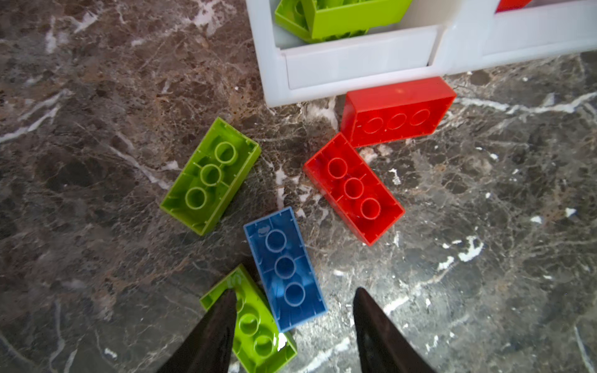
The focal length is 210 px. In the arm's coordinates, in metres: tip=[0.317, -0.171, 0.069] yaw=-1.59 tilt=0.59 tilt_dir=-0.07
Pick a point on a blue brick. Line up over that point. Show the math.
Blue brick: pixel (284, 268)
Going straight down, the gripper lands at: (288, 275)
Offset right in the picture ≈ -0.002 m
Offset up in the picture ≈ 0.004 m
Picture right, in the arm's axes = (cos(yaw), sin(yaw)) = (cos(-1.59), sin(-1.59)) = (-0.019, -1.000)
Picture up, in the arm's axes = (-sin(yaw), cos(yaw)) = (1.000, -0.019)
Move = offset right × picture right + offset up × picture up = -0.002 × (-0.019, -1.000) + 0.004 × (1.000, -0.019) = (0.004, 0.002) m
Target = tip + move = (0.317, -0.171) + (0.004, 0.002) = (0.321, -0.169) m
Length of the move = √(0.004² + 0.002²) = 0.004 m
Already lined up (within 0.02 m)? 0.004 < 0.02, so yes
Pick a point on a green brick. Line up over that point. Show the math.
Green brick: pixel (211, 176)
Going straight down, the gripper lands at: (288, 275)
Offset right in the picture ≈ -0.050 m
Offset up in the picture ≈ 0.058 m
Picture right, in the arm's axes = (cos(yaw), sin(yaw)) = (cos(-1.59), sin(-1.59)) = (-0.019, -1.000)
Picture up, in the arm's axes = (-sin(yaw), cos(yaw)) = (1.000, -0.019)
Move = offset right × picture right + offset up × picture up = -0.050 × (-0.019, -1.000) + 0.058 × (1.000, -0.019) = (0.059, 0.049) m
Target = tip + move = (0.317, -0.171) + (0.059, 0.049) = (0.376, -0.122) m
Length of the move = √(0.059² + 0.049²) = 0.077 m
Already lined up (within 0.02 m)? 0.077 ≥ 0.02, so no
